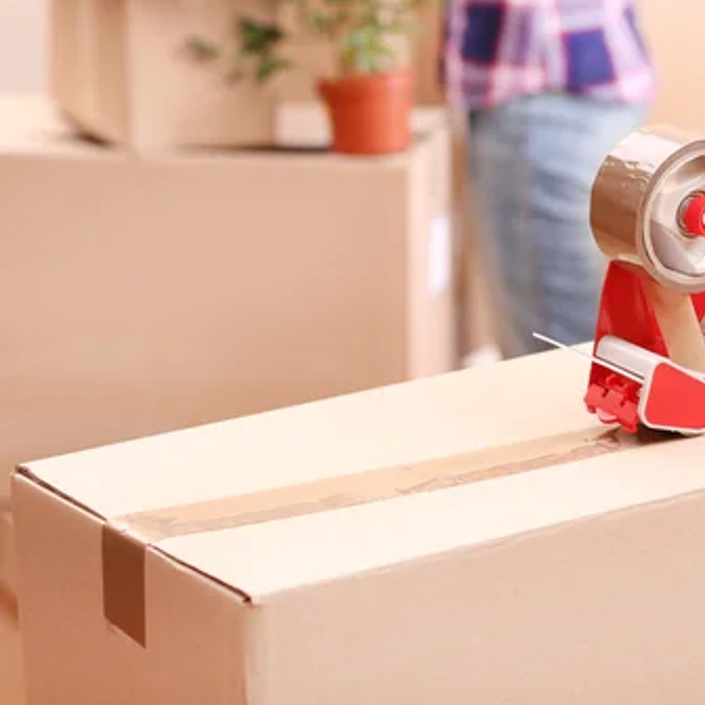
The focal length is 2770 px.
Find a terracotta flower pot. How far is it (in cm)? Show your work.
Location: (370, 112)
Opposite edges: (328, 114), (410, 112)
Size in pixels = √((410 - 328)² + (114 - 112)²) = 82 px
Actual size ≈ 8.3 cm
Depth = focal length × actual size / size in pixels = 2770 × 8.3 / 82 = 280.4 cm
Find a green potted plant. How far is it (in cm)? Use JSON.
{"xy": [343, 13], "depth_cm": 284.5}
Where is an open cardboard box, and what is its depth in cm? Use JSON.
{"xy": [160, 32], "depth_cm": 285.3}
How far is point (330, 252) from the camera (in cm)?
275.5
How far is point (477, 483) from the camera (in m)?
1.945
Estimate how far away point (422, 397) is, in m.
2.121
